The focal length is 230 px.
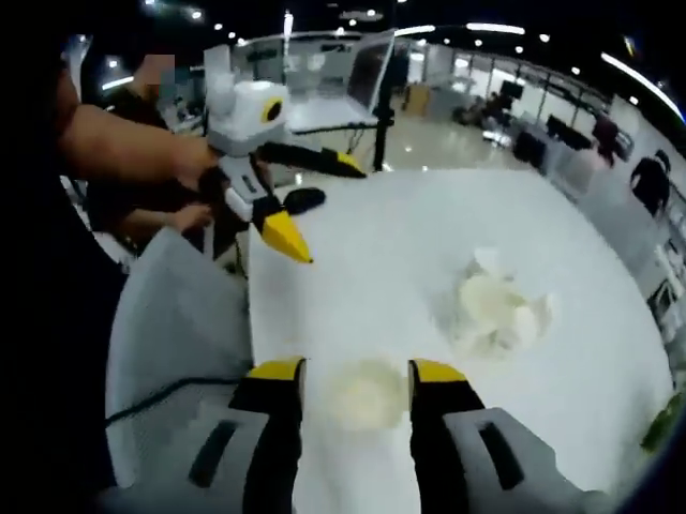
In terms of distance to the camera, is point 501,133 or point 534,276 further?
point 501,133

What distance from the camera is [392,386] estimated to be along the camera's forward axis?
0.813 feet

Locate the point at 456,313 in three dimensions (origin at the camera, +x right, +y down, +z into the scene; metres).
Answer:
(0.130, 0.068, 0.266)

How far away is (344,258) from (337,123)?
0.330 meters

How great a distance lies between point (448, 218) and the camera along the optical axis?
1.543 feet

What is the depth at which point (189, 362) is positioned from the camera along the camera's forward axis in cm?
18.6

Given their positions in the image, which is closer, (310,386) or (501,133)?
(310,386)

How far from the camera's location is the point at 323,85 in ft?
14.444

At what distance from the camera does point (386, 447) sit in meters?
0.194

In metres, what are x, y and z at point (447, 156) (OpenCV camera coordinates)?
(1.359, -1.519, 2.900)

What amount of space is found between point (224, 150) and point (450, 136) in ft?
15.004

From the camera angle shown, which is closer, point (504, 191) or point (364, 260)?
point (364, 260)

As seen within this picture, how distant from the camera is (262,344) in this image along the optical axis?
27.8 cm

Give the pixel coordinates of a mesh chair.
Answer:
(177, 321)

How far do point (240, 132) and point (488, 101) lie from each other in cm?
588.4

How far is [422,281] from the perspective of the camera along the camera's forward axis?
1.172ft

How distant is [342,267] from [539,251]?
47.2 cm

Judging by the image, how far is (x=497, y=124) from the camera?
144.27 inches

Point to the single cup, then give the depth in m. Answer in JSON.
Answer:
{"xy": [362, 392], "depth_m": 0.242}
